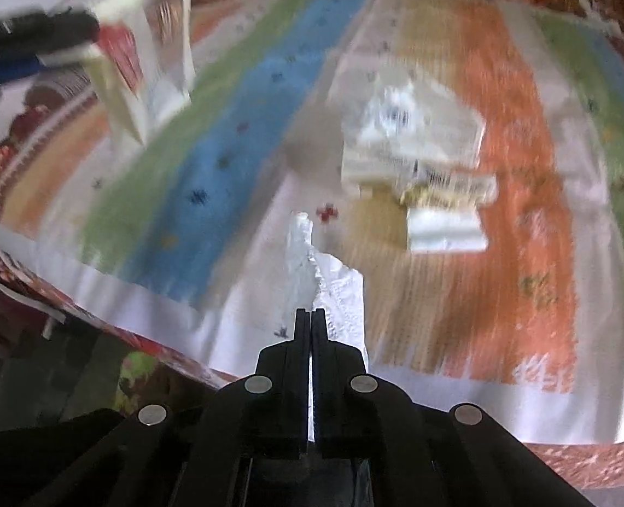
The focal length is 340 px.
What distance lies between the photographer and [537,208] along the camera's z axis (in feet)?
0.87

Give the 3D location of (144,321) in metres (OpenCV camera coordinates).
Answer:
(-0.155, 0.064, 0.281)

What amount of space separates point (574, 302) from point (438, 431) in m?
0.24

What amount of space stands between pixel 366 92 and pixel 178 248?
291mm

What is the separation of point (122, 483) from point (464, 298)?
0.24 metres

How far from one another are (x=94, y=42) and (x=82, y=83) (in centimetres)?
86.5

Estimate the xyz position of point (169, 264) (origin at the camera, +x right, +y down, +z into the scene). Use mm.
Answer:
(-135, 12, 299)

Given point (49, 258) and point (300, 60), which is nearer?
point (49, 258)

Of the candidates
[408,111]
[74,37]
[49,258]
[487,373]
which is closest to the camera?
[74,37]

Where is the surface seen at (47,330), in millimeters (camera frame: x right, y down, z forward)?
(-679, 208, 653)

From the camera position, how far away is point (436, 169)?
250 millimetres

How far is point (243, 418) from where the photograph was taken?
69mm

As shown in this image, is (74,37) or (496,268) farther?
(496,268)

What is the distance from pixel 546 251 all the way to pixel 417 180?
134mm

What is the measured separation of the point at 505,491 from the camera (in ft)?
0.14

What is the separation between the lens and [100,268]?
0.32m

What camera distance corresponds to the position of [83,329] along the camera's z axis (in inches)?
31.62

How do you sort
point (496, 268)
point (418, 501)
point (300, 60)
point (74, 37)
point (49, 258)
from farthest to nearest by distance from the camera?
point (300, 60) → point (49, 258) → point (496, 268) → point (74, 37) → point (418, 501)

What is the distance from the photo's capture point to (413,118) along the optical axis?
0.27 metres

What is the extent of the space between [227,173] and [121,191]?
0.15 metres

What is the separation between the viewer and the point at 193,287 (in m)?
0.28

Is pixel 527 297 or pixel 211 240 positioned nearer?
pixel 527 297

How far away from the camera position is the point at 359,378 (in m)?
0.08
